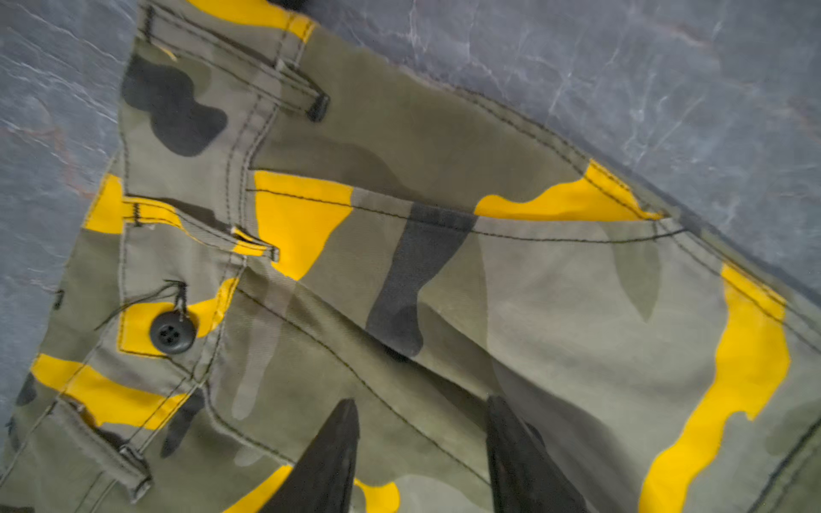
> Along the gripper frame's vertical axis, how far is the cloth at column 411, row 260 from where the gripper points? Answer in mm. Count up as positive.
28
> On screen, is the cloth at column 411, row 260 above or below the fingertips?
above
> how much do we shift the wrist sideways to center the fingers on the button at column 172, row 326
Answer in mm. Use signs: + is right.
-105
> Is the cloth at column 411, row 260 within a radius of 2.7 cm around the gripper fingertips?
no
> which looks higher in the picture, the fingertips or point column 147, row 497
the fingertips
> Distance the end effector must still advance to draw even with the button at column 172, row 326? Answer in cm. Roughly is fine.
4
